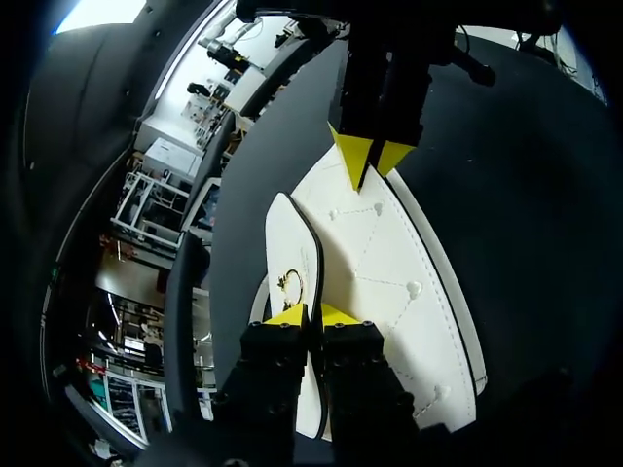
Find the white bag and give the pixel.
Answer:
[389, 282]

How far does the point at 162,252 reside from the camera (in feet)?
8.06

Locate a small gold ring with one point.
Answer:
(290, 284)

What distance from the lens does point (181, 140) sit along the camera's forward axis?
4119mm

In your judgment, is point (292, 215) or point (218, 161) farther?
point (218, 161)

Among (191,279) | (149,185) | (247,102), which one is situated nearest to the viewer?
(191,279)

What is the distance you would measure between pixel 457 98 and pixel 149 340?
241.02 inches

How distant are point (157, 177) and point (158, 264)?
222.9 centimetres

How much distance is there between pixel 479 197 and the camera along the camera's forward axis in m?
0.11

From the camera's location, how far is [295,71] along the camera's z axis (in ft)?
3.54

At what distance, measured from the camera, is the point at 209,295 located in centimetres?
42.6

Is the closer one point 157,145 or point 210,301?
point 210,301

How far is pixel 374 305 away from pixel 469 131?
0.16m

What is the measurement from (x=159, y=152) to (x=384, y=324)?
17.295ft

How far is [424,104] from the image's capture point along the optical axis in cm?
16.4

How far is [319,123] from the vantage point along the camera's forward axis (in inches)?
12.05

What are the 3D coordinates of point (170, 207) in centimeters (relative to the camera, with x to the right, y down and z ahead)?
(-273.8, -46.2, 333.4)

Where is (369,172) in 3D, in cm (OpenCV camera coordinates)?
(3.4, -3.5, 11.5)

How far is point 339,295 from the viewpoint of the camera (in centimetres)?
11.7
